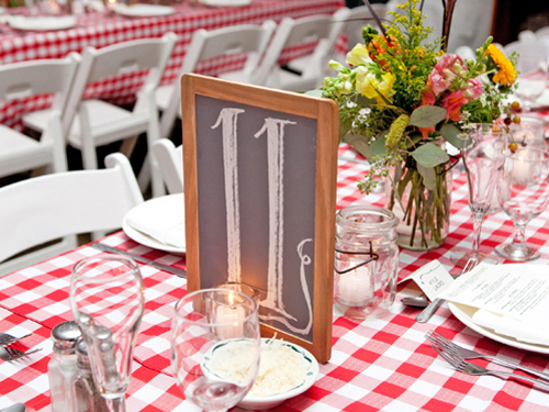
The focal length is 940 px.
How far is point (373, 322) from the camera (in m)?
1.280
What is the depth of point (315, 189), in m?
1.125
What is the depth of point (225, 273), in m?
1.248
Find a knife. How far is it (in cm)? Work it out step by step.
Position in the image: (142, 259)
Endpoints: (92, 243), (186, 275)
Size in pixels = sqrt((186 - 92)^2 + (275 - 243)^2) = 99 px
Actual size ≈ 14.8 cm
Depth = focal length * actual size / size in pixels = 940 * 14.8 / 99 = 140.5 cm
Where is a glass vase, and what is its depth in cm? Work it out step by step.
Position in the image: (419, 203)
Endpoints: (411, 157), (424, 251)
Size in pixels = sqrt((424 - 411)^2 + (251 - 157)^2) = 95 px
Actual size ≈ 14.8 cm
Depth = focal length * actual size / size in pixels = 940 * 14.8 / 95 = 146.4 cm
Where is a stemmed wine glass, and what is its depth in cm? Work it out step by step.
Position in the image: (481, 180)
Endpoints: (463, 266), (490, 124)
Size in pixels = sqrt((490 - 463)^2 + (266 - 124)^2) = 145 px
Actual size ≈ 21.4 cm
Depth = focal length * actual size / size in pixels = 940 * 21.4 / 145 = 138.7 cm
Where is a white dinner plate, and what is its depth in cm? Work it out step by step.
Position in the image: (42, 23)
Endpoints: (8, 23), (75, 22)
Size in pixels = sqrt((75 - 8)^2 + (23 - 22)^2) = 67 px
Actual size ≈ 22.8 cm
Depth = focal length * actual size / size in pixels = 940 * 22.8 / 67 = 319.9 cm
